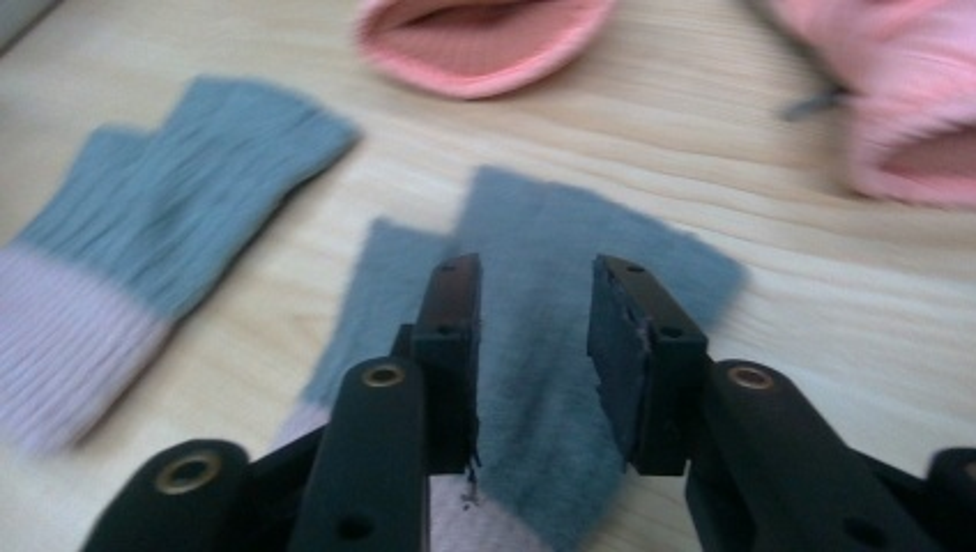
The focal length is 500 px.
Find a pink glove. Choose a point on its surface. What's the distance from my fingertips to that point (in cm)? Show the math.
Where the fingertips would meet: pixel (526, 304), depth ≈ 11.2 cm
Pink glove: pixel (468, 49), depth ≈ 19.5 cm
Forward = object depth - fingertip depth = 19.5 - 11.2 = 8.3 cm
Right of the fingertips ≈ -1.6 cm
Down from the fingertips ≈ -9.5 cm
Straight-line distance = sqrt(forward^2 + right^2 + down^2) = sqrt(8.3^2 + (-1.6)^2 + (-9.5)^2) = 12.7 cm
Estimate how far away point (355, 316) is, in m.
0.17
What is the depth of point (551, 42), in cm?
18.2
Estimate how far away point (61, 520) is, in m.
0.15
